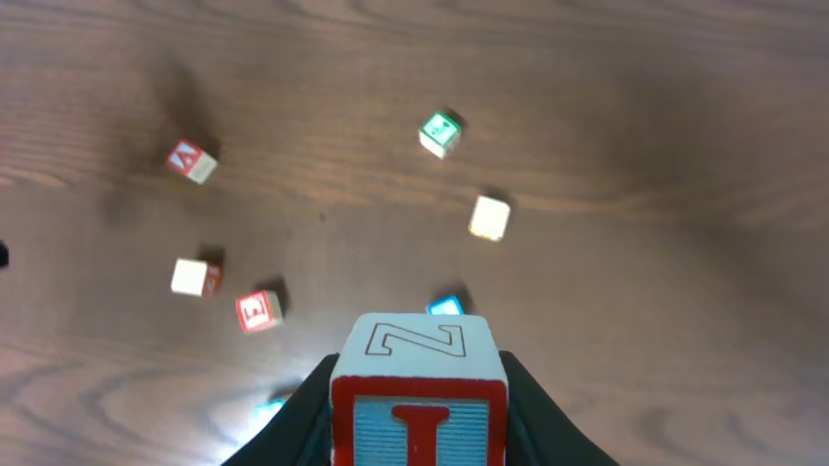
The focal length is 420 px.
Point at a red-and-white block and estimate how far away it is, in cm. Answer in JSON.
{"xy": [419, 376], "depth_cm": 7.0}
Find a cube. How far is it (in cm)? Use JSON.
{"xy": [191, 161], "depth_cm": 42.8}
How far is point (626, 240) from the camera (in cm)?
42.5
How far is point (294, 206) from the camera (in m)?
0.446
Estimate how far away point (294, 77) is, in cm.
47.6
